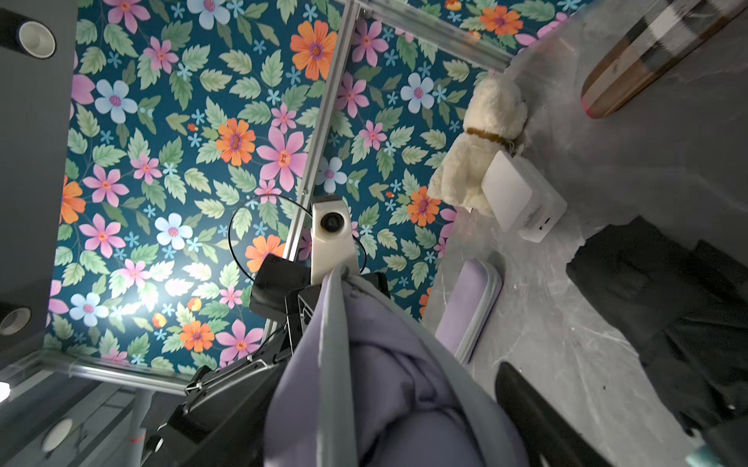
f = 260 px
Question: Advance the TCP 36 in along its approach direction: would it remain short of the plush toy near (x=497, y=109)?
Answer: No.

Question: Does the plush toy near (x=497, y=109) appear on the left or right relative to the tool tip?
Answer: right

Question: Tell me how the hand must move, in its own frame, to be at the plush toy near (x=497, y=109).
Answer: Right: 7.0 in, up: 2.3 in and forward: 15.9 in.

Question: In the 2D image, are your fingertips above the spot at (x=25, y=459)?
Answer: Yes.

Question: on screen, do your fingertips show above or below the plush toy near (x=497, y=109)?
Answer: Below.

